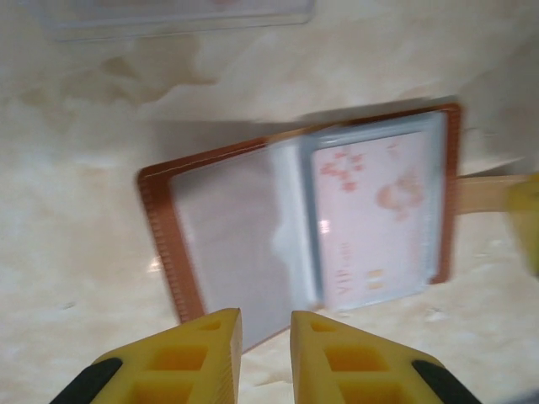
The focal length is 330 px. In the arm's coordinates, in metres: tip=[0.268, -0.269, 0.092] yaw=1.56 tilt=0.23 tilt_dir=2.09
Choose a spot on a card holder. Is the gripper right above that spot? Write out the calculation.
Card holder: at (237, 212)
Going straight down, the gripper lands at: (240, 236)
Offset right in the image ≈ -0.001 m
Offset up in the image ≈ 0.011 m
Image right, in the arm's axes = (cos(yaw), sin(yaw)) = (cos(1.56), sin(1.56)) = (0.011, 1.000)
Image up, in the arm's axes = (-sin(yaw), cos(yaw)) = (-1.000, 0.011)
Move = offset right * image right + offset up * image up = -0.001 * (0.011, 1.000) + 0.011 * (-1.000, 0.011) = (-0.011, -0.001) m
New position = tip + move = (0.268, -0.269) + (-0.011, -0.001) = (0.257, -0.270) m
Distance to move = sqrt((-0.011)^2 + (-0.001)^2) = 0.011 m
Lined up (within 0.02 m)? 0.011 < 0.02, so yes
